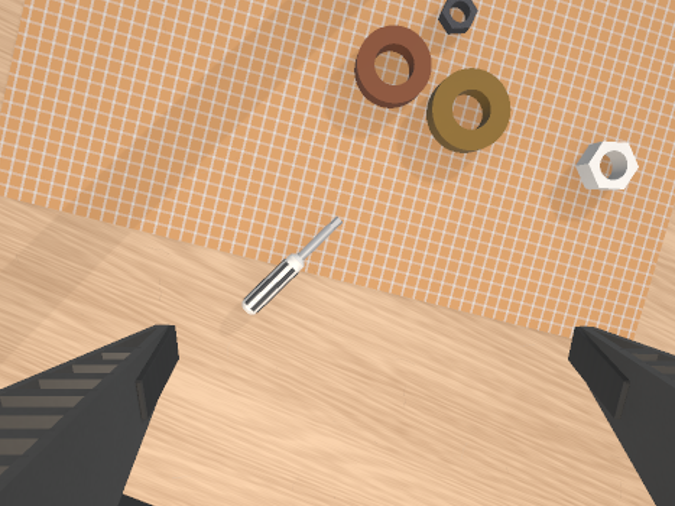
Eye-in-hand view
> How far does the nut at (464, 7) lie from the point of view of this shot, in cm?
40.6
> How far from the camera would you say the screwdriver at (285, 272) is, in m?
0.403
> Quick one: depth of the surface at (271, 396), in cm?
42.8
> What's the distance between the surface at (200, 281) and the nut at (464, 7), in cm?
31.3
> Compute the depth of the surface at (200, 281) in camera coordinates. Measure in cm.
41.6
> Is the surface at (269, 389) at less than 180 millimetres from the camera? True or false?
false
